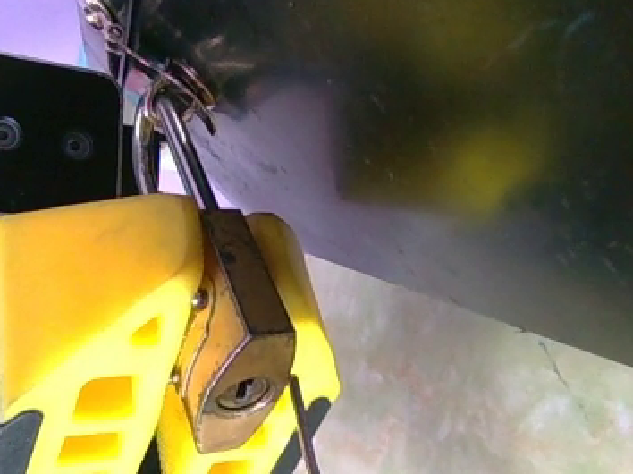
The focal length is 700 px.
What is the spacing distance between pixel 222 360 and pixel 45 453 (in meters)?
0.036

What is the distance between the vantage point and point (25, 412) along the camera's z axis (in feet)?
0.330

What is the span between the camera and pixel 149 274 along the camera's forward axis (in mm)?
99

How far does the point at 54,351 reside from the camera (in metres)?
0.099

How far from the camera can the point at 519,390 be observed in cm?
25.8

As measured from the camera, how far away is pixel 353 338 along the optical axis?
42.8 cm

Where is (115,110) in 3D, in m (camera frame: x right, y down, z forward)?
(-0.055, -0.035, 0.192)

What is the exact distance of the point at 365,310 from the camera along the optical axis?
1.365ft

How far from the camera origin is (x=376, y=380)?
38.5cm

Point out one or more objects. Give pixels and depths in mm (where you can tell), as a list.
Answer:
- padlock (235, 342): 94 mm
- key (310, 440)

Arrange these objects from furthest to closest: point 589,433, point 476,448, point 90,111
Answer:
point 476,448, point 589,433, point 90,111

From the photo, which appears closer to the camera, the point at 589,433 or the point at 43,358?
the point at 43,358

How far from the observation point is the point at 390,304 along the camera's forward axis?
0.382 metres

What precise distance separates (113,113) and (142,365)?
0.347 ft

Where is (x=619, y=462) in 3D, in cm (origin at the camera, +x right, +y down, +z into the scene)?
(9.1, 6.7, 20.4)

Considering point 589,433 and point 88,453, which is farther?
point 589,433

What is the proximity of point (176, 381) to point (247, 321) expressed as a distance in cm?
2.3
